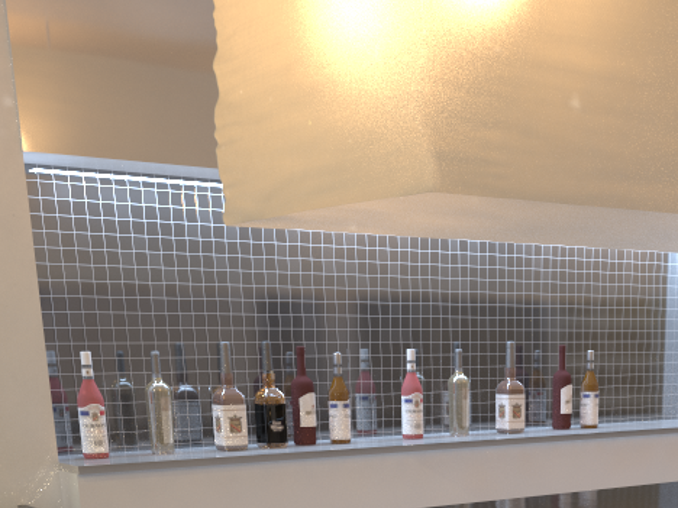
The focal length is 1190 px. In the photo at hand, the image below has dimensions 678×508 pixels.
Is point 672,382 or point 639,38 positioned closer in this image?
point 639,38

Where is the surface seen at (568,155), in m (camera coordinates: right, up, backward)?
(0.24, 0.10, -1.37)

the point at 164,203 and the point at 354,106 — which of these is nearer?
the point at 354,106

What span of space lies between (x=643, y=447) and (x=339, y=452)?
32.0 inches

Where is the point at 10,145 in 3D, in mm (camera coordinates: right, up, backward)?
(-498, 141, -2122)

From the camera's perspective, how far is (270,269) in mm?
2480

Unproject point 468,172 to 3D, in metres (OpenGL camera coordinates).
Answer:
(0.13, 0.08, -1.30)

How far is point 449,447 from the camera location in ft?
7.91

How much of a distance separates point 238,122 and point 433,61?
37 centimetres

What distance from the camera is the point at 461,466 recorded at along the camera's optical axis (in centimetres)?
244

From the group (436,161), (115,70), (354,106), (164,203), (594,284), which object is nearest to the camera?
(436,161)

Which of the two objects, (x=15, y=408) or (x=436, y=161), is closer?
(x=436, y=161)

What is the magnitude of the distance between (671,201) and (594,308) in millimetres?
1500

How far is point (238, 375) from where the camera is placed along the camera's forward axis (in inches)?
95.5

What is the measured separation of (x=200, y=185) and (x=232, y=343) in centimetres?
28

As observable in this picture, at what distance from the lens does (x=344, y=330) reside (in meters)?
2.56

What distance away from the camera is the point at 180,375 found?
236cm

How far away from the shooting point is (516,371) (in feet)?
9.15

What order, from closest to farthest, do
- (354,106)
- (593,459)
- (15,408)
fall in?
(354,106) < (15,408) < (593,459)

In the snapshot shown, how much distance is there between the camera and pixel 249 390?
244cm

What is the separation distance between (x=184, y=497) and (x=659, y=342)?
1.42 metres

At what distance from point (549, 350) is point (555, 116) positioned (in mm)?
1541

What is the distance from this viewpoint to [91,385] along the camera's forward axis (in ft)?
7.12
